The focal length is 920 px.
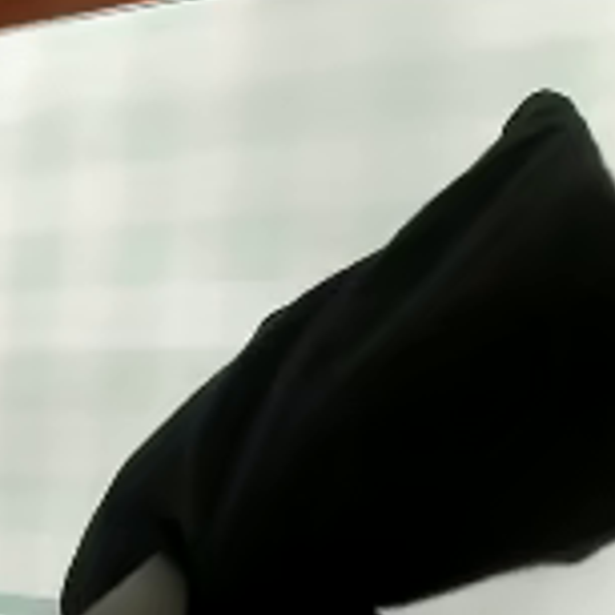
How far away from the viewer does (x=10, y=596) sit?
57.3cm

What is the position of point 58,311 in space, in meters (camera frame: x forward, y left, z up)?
(0.585, 0.161, -0.002)

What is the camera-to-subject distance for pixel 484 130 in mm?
504

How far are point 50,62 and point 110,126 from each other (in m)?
0.07

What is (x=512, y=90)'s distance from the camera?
502 mm

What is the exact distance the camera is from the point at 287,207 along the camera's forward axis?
539 mm

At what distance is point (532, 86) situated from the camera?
0.50 metres

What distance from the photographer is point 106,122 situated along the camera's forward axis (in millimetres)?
590

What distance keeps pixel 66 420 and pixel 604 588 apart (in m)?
0.33

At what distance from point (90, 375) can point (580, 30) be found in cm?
33.7

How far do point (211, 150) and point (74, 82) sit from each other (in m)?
0.12

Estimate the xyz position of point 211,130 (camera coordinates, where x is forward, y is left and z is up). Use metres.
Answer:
(0.562, 0.059, 0.107)

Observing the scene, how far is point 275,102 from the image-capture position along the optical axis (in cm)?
55.0

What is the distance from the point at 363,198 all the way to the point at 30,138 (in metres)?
0.24

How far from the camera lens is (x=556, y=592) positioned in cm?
46.6

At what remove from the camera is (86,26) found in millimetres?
604

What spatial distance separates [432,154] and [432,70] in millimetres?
46

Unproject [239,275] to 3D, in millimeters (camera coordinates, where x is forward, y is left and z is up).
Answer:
(544, 40, 19)
